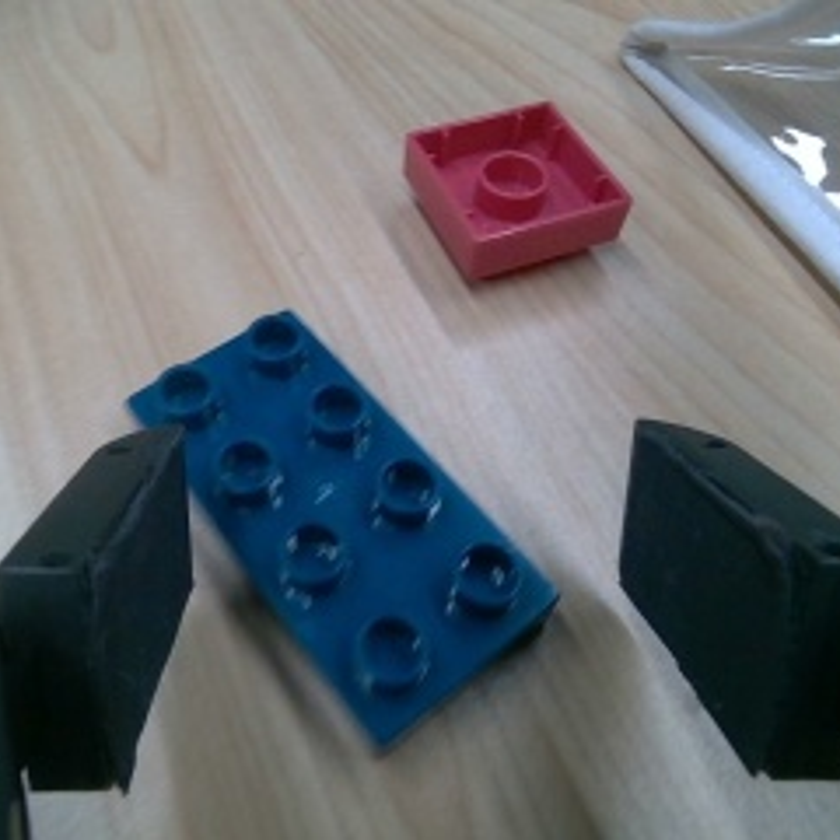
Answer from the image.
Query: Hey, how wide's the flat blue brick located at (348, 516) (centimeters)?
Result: 3.1
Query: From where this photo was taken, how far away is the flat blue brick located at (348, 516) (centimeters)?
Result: 10.8
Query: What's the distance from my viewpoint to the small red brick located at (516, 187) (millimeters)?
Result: 148
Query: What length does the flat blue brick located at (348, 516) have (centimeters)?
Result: 6.2
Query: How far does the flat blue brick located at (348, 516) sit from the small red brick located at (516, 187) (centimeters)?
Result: 7.8
